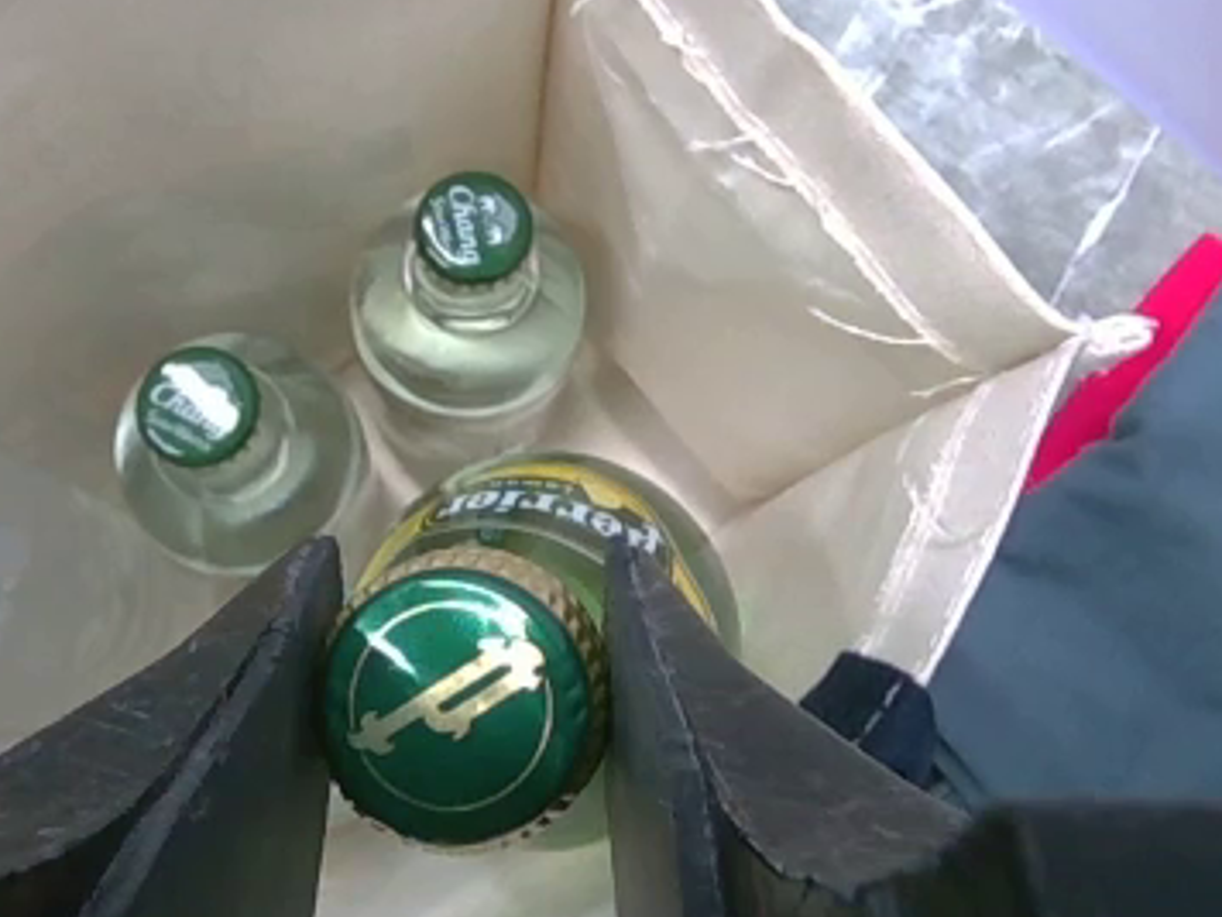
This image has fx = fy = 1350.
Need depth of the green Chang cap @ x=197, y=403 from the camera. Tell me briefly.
29.3 cm or so.
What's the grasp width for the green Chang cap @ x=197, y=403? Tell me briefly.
About 2.7 cm, judging by the image.
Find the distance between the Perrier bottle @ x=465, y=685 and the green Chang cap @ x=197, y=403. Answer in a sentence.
That's roughly 20.5 cm.
